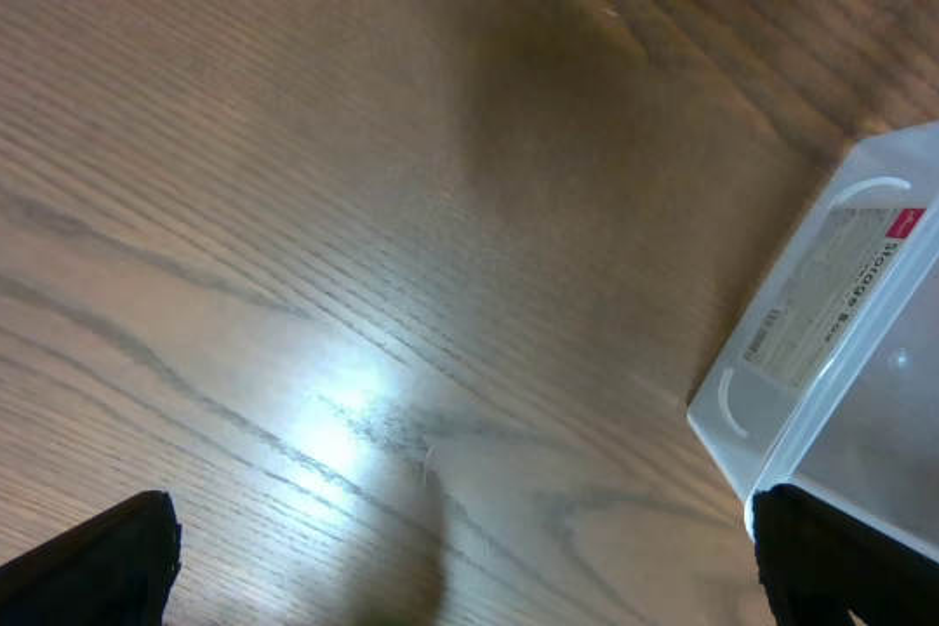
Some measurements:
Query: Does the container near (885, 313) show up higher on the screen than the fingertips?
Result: Yes.
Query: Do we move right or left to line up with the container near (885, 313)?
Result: Right.
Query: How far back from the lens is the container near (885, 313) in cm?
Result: 18.4 centimetres.
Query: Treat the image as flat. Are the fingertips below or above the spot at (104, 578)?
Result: Above.
